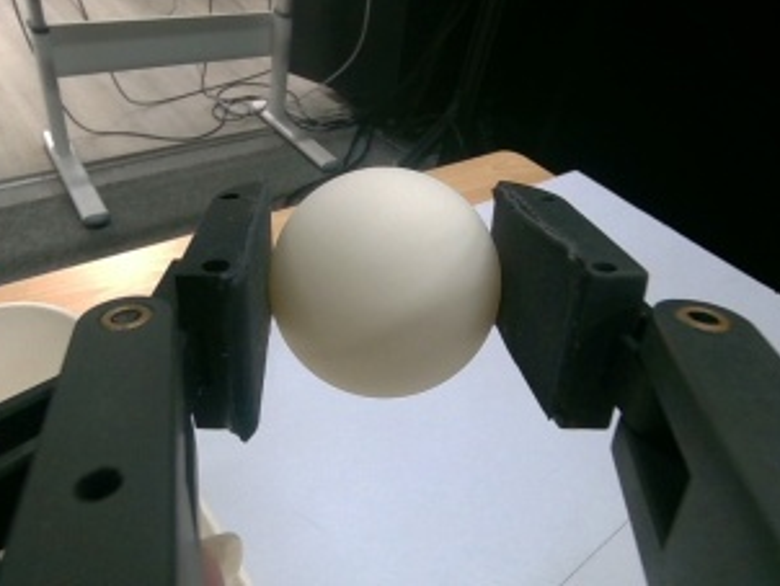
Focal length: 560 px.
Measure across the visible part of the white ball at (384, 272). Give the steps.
Real span ~ 4.5 cm
Edge pixels: (384, 169), (384, 396)
Span in pixels = 396 - 169 = 227 px
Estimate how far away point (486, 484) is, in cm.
35.0
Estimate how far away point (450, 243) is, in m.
0.10
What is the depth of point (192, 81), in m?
2.37
